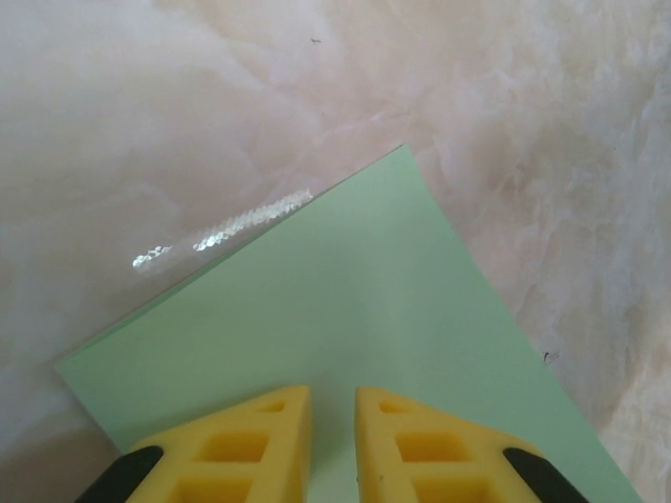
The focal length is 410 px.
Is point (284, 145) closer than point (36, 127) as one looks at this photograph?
No

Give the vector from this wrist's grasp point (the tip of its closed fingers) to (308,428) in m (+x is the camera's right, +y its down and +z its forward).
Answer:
(-0.005, 0.003, -0.006)

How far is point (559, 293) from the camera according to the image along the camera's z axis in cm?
16.2

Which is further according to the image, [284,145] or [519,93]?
[519,93]

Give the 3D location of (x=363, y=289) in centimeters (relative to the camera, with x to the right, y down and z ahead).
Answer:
(0.9, 0.9, 10.5)

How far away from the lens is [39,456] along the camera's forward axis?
6.8cm

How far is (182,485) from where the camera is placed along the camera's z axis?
0.057 meters

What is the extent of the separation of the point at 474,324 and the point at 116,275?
0.338 feet

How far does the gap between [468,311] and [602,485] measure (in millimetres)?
124

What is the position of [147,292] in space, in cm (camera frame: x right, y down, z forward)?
(-3.4, 0.7, 7.7)

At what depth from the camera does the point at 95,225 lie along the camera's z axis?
0.072 meters

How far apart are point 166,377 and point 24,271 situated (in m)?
0.030

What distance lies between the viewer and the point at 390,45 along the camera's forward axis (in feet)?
0.367

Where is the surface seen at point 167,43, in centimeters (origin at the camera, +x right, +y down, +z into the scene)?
(-3.1, -4.1, 7.9)

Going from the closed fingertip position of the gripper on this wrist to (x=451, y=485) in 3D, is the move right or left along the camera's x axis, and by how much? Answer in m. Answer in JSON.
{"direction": "right", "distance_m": 0.016}

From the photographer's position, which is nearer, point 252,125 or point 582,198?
point 252,125

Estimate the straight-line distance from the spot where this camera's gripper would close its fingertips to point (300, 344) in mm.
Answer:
16

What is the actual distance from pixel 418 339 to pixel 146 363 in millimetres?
71

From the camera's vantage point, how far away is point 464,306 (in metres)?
0.128

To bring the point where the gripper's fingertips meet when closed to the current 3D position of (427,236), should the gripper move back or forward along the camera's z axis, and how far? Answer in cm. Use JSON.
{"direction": "forward", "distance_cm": 2.5}

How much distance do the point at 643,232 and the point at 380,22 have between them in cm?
18.6

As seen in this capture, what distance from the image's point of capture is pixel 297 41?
9.5 cm

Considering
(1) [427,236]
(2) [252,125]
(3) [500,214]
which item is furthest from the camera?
(3) [500,214]

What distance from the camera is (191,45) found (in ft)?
0.268

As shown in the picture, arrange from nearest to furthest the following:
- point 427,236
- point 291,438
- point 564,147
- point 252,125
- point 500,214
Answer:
point 291,438 → point 252,125 → point 427,236 → point 500,214 → point 564,147

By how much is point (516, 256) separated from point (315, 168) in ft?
0.284

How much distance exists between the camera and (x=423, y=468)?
0.058 m
